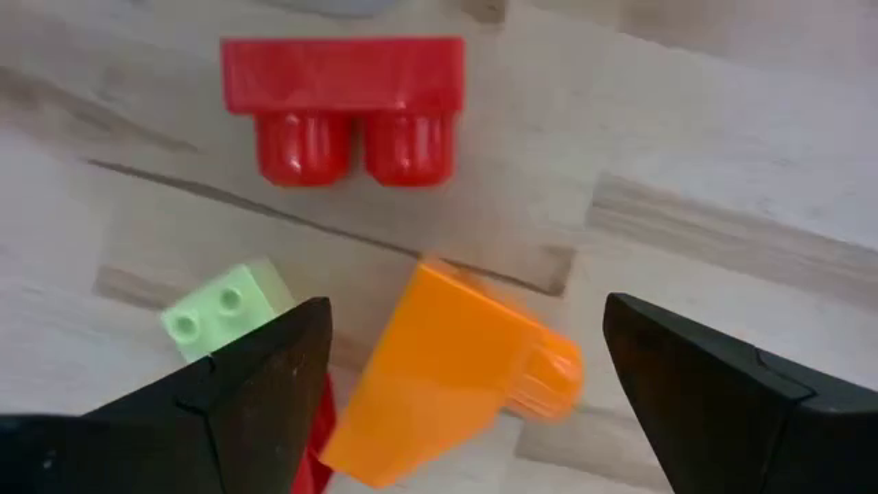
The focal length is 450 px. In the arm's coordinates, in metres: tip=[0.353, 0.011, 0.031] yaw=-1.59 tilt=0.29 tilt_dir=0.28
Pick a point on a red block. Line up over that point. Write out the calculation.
Red block: pixel (343, 103)
Spot straight below the gripper: (481, 312)
Error right in the image ≈ -0.036 m
Error up in the image ≈ 0.054 m
Image right, in the arm's axes = (cos(yaw), sin(yaw)) = (cos(-1.59), sin(-1.59)) = (-0.019, -1.000)
Image up, in the arm's axes = (-sin(yaw), cos(yaw)) = (1.000, -0.019)
Move = error right × image right + error up × image up = -0.036 × (-0.019, -1.000) + 0.054 × (1.000, -0.019) = (0.055, 0.035) m
Goal = tip + move = (0.353, 0.011) + (0.055, 0.035) = (0.408, 0.046) m
Distance to move = √(0.055² + 0.035²) = 0.065 m
Lined up before moving (within 0.02 m)? 0.065 ≥ 0.02, so no
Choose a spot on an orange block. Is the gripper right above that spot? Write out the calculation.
Orange block: pixel (452, 364)
Spot straight below the gripper: (481, 312)
Error right in the image ≈ -0.008 m
Error up in the image ≈ -0.014 m
Image right, in the arm's axes = (cos(yaw), sin(yaw)) = (cos(-1.59), sin(-1.59)) = (-0.019, -1.000)
Image up, in the arm's axes = (-sin(yaw), cos(yaw)) = (1.000, -0.019)
Move = error right × image right + error up × image up = -0.008 × (-0.019, -1.000) + (-0.014) × (1.000, -0.019) = (-0.014, 0.008) m
Goal = tip + move = (0.353, 0.011) + (-0.014, 0.008) = (0.339, 0.019) m
Distance to move = √((-0.014)² + 0.008²) = 0.016 m
Lined up (within 0.02 m)? 0.016 < 0.02, so yes
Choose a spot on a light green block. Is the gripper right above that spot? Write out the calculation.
Light green block: pixel (228, 313)
Spot straight below the gripper: (481, 312)
Error right in the image ≈ -0.074 m
Error up in the image ≈ -0.003 m
Image right, in the arm's axes = (cos(yaw), sin(yaw)) = (cos(-1.59), sin(-1.59)) = (-0.019, -1.000)
Image up, in the arm's axes = (-sin(yaw), cos(yaw)) = (1.000, -0.019)
Move = error right × image right + error up × image up = -0.074 × (-0.019, -1.000) + (-0.003) × (1.000, -0.019) = (-0.002, 0.074) m
Goal = tip + move = (0.353, 0.011) + (-0.002, 0.074) = (0.351, 0.085) m
Distance to move = √((-0.002)² + 0.074²) = 0.074 m
Lined up (within 0.02 m)? 0.074 ≥ 0.02, so no
